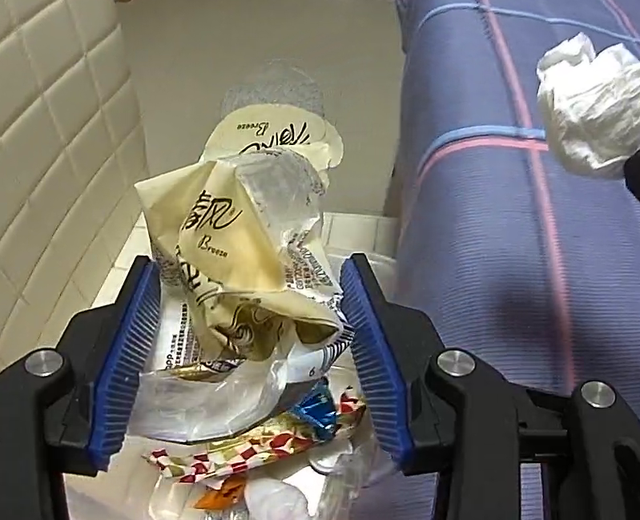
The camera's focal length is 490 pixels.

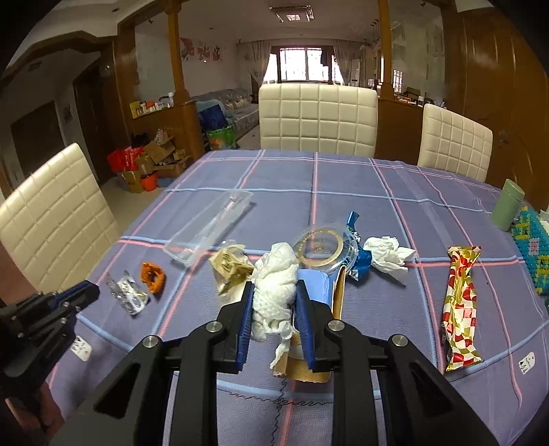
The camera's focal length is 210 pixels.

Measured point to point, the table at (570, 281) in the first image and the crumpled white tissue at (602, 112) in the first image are 0.113 m apart.
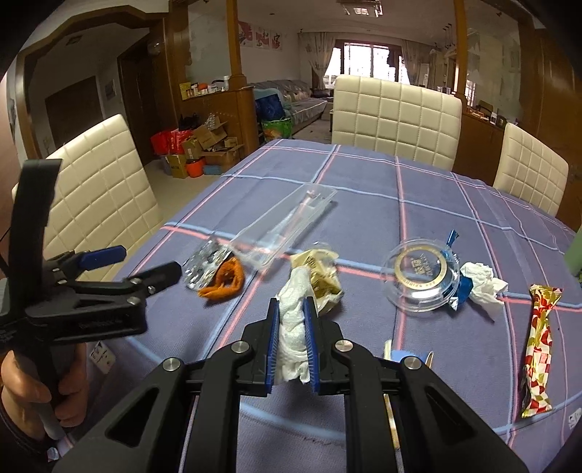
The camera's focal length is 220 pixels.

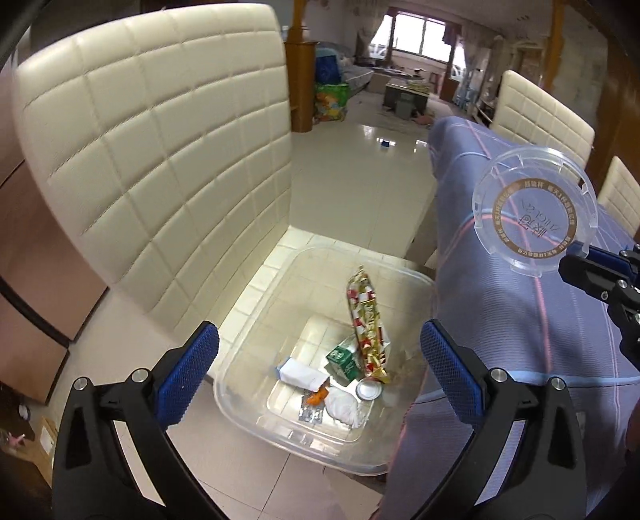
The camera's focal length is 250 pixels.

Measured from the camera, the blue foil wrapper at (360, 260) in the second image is 0.225 m away.
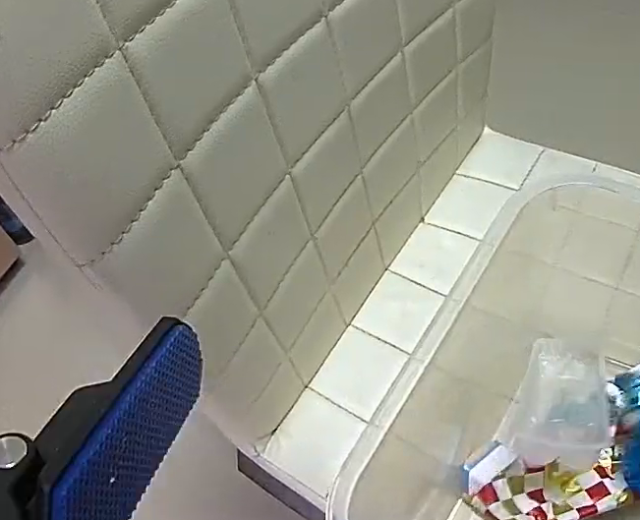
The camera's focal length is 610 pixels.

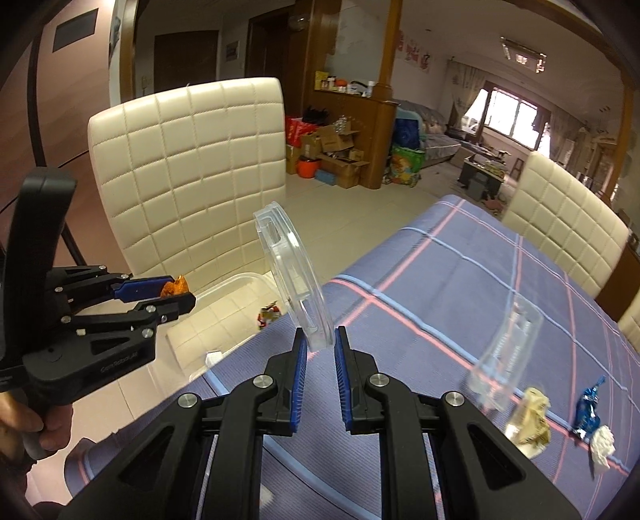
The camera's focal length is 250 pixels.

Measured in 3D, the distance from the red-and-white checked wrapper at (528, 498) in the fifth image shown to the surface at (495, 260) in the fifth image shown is 0.152 m.
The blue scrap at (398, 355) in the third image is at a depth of 0.160 m.
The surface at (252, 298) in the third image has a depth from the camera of 0.213 m.
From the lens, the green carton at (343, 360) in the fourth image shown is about 0.354 m away.
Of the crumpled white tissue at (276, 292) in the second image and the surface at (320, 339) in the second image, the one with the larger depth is the crumpled white tissue at (276, 292) in the second image.
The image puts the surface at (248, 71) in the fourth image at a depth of 0.266 m.
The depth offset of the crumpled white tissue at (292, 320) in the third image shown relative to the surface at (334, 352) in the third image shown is 0.042 m.
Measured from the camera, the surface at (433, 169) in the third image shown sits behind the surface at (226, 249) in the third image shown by 0.197 m.
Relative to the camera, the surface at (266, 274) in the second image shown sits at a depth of 0.125 m.
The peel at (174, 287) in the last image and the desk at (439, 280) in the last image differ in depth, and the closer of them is the peel.
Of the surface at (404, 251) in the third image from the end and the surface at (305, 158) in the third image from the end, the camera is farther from the surface at (305, 158) in the third image from the end.
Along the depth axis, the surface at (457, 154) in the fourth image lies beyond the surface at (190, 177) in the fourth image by 0.073 m.
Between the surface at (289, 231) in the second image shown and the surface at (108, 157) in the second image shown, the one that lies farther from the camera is the surface at (108, 157) in the second image shown.
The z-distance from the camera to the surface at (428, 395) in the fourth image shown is 0.161 m.
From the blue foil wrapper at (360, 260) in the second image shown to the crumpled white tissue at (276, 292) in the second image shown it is 0.148 m.
